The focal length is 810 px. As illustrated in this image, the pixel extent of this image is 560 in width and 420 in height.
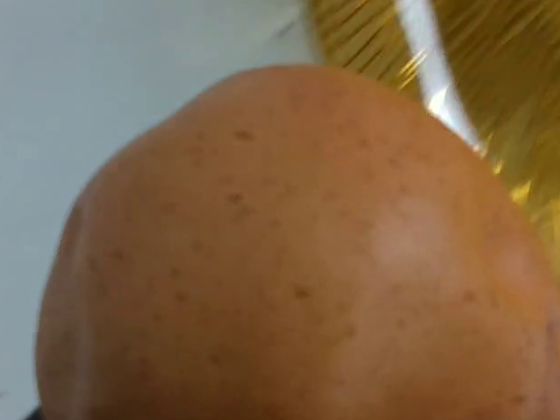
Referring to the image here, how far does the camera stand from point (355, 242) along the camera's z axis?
2.86 inches

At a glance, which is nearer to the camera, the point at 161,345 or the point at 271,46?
the point at 161,345

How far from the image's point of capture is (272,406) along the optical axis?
0.068 metres

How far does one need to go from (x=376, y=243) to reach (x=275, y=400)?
0.66 inches

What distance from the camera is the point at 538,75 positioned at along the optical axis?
24.0 centimetres

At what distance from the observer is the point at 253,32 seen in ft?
0.815

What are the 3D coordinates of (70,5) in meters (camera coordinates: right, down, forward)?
(-0.064, -0.062, 0.251)

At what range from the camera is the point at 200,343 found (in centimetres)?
7.1

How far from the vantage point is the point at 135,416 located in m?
0.073

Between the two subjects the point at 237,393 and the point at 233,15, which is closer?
the point at 237,393

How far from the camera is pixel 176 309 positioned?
0.072m

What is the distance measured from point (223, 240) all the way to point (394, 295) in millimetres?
16

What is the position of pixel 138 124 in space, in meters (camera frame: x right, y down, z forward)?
(-0.044, -0.027, 0.256)

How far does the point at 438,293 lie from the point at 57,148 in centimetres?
20.6

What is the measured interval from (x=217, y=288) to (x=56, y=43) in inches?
7.92

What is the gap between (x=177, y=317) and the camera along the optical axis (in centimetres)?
7.2

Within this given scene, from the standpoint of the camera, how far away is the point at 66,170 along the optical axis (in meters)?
0.261

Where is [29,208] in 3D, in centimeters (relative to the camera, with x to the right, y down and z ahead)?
(-8.1, -0.1, 26.4)

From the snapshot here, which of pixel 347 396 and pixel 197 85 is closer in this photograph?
pixel 347 396
